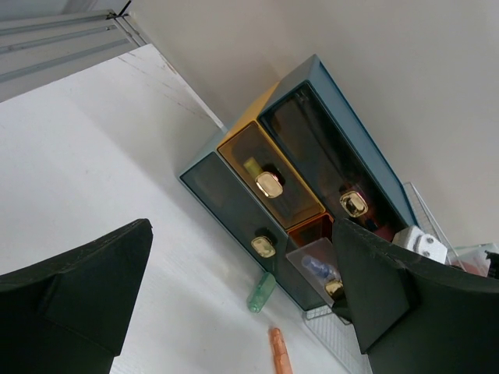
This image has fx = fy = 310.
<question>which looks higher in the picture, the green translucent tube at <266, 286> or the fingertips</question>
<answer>The fingertips are higher in the picture.</answer>
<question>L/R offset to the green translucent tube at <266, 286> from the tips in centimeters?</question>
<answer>2.9 centimetres right, more or less.</answer>
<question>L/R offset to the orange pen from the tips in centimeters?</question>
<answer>4.8 centimetres right, more or less.</answer>
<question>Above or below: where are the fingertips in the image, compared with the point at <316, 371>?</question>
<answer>The fingertips appear above the point at <316, 371> in the image.</answer>
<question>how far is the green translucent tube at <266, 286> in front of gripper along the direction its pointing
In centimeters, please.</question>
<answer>That'd be 10.5 centimetres.</answer>
